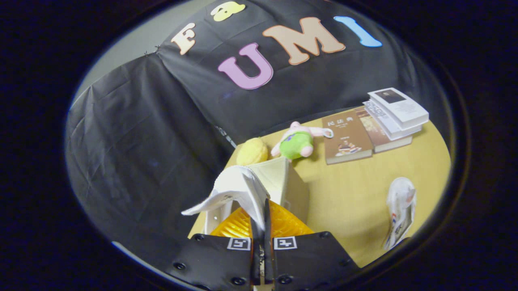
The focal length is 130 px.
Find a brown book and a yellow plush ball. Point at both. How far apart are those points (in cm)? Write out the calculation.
Brown book: pixel (347, 137), depth ≈ 40.5 cm
Yellow plush ball: pixel (251, 152), depth ≈ 61.9 cm
Offset across the image ≈ 35.8 cm
Depth offset = 61.9 - 40.5 = 21.4 cm
Total distance = √(offset across the image² + depth offset²) = √(35.8² + 21.4²) = 41.7 cm
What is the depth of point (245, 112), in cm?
89.1
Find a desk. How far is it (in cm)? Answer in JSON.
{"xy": [355, 190], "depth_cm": 29.0}
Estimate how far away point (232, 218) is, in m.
0.099
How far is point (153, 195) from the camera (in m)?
0.507
